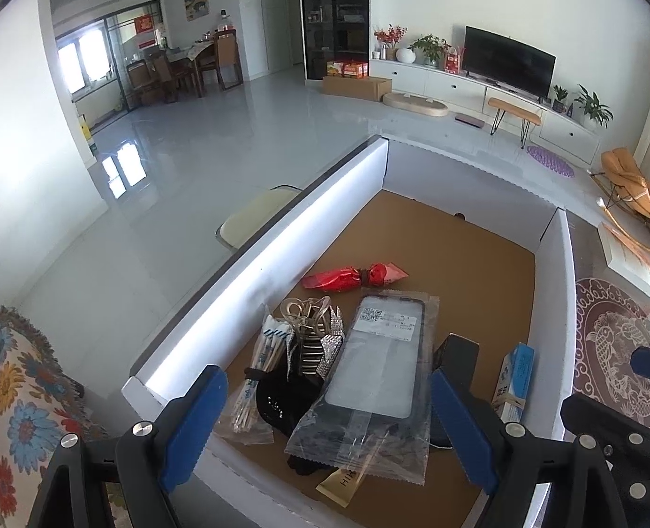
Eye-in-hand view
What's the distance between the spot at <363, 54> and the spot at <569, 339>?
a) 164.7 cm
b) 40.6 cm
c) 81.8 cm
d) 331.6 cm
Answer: d
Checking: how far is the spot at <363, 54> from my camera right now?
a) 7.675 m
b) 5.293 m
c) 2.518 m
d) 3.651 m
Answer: c
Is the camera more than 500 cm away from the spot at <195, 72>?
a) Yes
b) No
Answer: b
